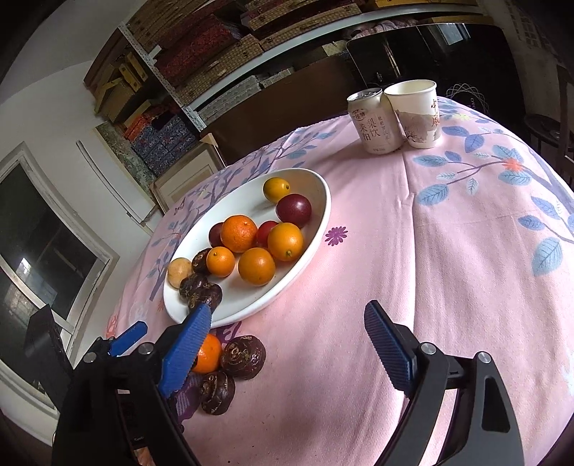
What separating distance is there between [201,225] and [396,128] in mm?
343

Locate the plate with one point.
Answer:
(316, 229)

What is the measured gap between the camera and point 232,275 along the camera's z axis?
0.849 feet

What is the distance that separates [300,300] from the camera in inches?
7.76

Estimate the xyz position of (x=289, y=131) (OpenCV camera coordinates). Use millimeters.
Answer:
(3, -589, 1050)

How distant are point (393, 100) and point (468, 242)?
0.193m

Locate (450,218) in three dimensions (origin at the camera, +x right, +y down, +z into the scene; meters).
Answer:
(0.144, -0.023, 0.158)

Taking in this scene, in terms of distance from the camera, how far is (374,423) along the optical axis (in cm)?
9.6

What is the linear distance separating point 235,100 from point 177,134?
486 mm

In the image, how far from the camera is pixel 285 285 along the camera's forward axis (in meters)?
0.173

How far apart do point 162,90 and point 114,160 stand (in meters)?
0.638

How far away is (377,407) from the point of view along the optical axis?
10.3 centimetres

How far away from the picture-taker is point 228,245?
25.4 cm

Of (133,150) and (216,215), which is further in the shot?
(133,150)

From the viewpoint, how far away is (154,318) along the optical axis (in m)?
0.310

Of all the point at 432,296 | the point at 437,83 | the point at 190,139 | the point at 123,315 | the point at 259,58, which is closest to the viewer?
the point at 432,296

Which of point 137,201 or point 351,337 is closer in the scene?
point 351,337

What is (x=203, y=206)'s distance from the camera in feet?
1.658
